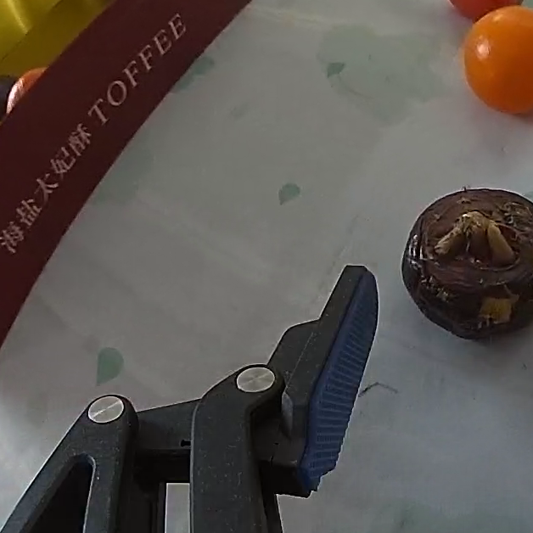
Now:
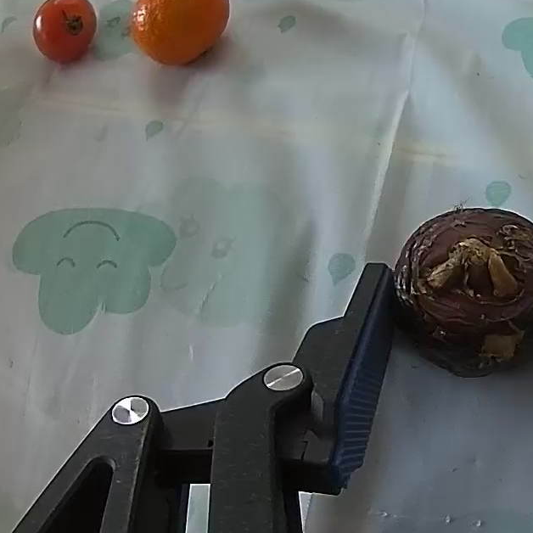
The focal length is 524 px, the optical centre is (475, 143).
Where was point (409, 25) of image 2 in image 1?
out of view
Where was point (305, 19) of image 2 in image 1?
out of view
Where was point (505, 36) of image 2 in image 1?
out of view
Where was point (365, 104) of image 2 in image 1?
out of view
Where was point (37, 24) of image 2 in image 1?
out of view
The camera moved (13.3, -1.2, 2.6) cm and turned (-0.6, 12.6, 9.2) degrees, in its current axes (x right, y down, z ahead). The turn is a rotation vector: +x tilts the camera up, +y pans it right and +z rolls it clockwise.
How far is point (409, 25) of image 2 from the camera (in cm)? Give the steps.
Same point in image 1: out of view, so can't triangulate
Depth ≈ 19.5 cm
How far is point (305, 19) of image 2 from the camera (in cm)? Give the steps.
Same point in image 1: out of view, so can't triangulate
Depth ≈ 19.8 cm
